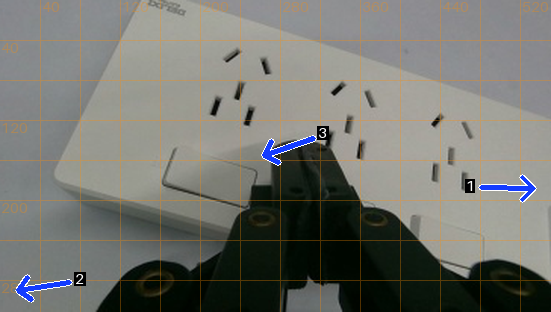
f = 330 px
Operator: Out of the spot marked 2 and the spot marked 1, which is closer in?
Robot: the spot marked 2
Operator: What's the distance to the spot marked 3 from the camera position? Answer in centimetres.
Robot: around 11.9 centimeters
